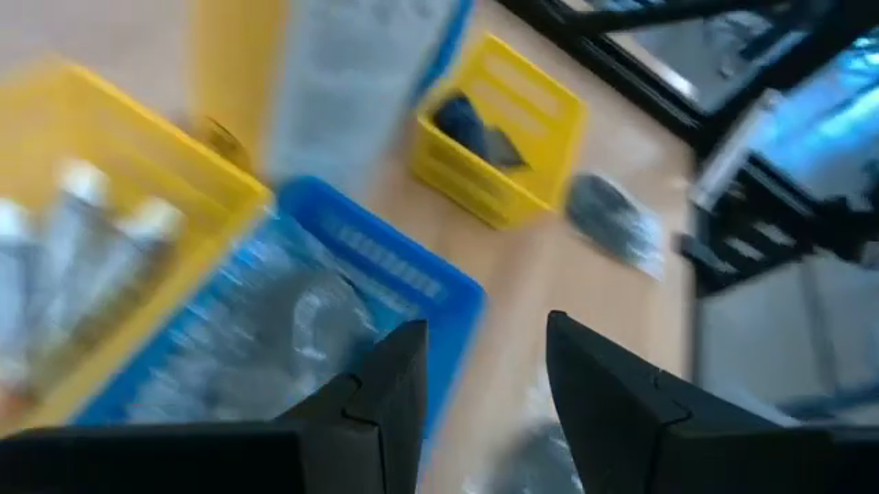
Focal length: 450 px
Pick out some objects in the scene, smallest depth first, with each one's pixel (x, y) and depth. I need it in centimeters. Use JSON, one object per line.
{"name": "white tube", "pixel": [17, 240], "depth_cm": 18.4}
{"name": "white tube", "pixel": [73, 228], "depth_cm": 19.5}
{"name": "clear plastic bag", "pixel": [278, 324], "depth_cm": 19.5}
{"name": "yellow plastic bin", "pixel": [50, 113], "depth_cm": 20.0}
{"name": "white tube", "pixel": [139, 240], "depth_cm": 20.6}
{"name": "blue plastic bin", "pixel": [408, 281], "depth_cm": 24.7}
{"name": "clear plastic bag", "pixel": [539, 460], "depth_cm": 26.3}
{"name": "black plastic part", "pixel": [456, 117], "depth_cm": 28.8}
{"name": "black plastic part", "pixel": [503, 154], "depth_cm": 37.5}
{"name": "yellow plastic bin", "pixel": [544, 120], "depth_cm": 40.4}
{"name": "clear plastic bag", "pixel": [596, 206], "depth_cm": 40.9}

